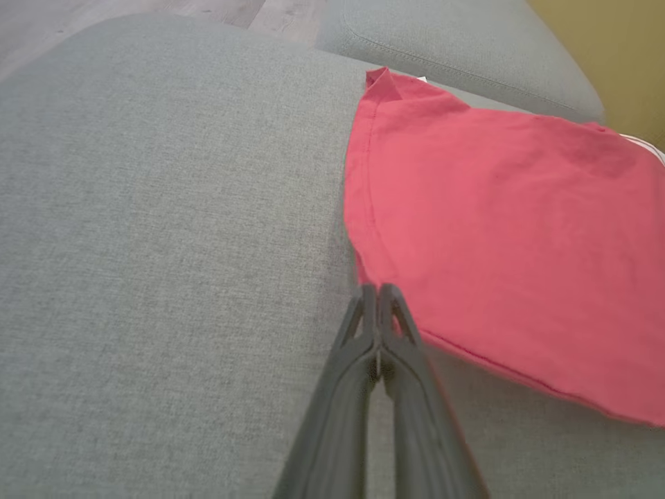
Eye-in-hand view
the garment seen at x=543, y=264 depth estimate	0.23 m
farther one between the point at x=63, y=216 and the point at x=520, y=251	the point at x=520, y=251
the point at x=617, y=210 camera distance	0.28 m
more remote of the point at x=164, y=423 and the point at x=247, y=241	the point at x=247, y=241
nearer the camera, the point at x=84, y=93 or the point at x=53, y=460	the point at x=53, y=460
